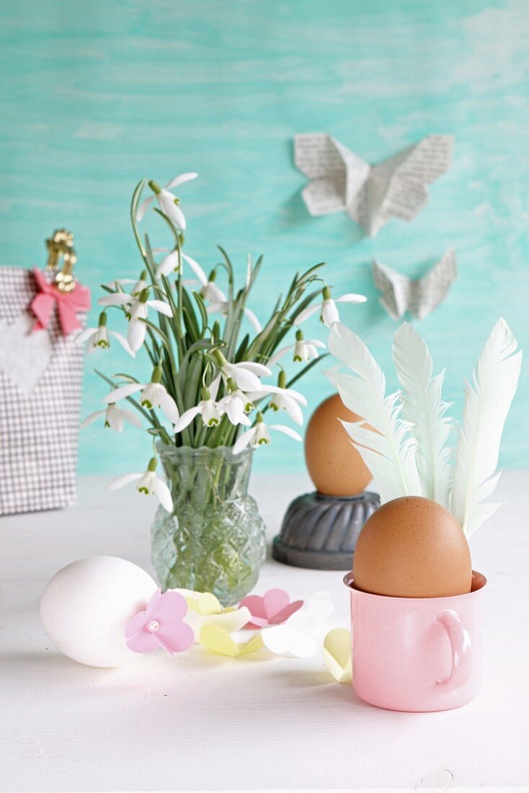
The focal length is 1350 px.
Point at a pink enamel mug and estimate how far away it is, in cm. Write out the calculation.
Position in the image: (416, 649)
Endpoints: (353, 650), (480, 647)
Apparent span = √((480 − 353)² + (650 − 647)²) = 127 px
Physical span ≈ 4.6 cm
Depth = focal length × physical span ÷ apparent span = 1350 × 4.6 ÷ 127 = 48.9 cm
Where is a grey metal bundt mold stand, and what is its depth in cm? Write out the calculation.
Position in the image: (323, 530)
Endpoints: (274, 557), (379, 499)
Apparent span = √((379 − 274)² + (557 − 499)²) = 120 px
Physical span ≈ 6.2 cm
Depth = focal length × physical span ÷ apparent span = 1350 × 6.2 ÷ 120 = 69.8 cm
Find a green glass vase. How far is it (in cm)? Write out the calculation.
Position in the image: (208, 523)
Endpoints: (202, 447), (221, 603)
Apparent span = √((221 − 202)² + (603 − 447)²) = 157 px
Physical span ≈ 7.0 cm
Depth = focal length × physical span ÷ apparent span = 1350 × 7.0 ÷ 157 = 60.2 cm
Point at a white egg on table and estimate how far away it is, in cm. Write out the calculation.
Position in the image: (95, 608)
Endpoints: (65, 655), (125, 560)
Apparent span = √((125 − 65)² + (655 − 560)²) = 112 px
Physical span ≈ 4.3 cm
Depth = focal length × physical span ÷ apparent span = 1350 × 4.3 ÷ 112 = 51.8 cm
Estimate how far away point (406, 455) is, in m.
0.519
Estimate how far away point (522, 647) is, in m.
0.551
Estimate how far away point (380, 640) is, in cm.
48.7
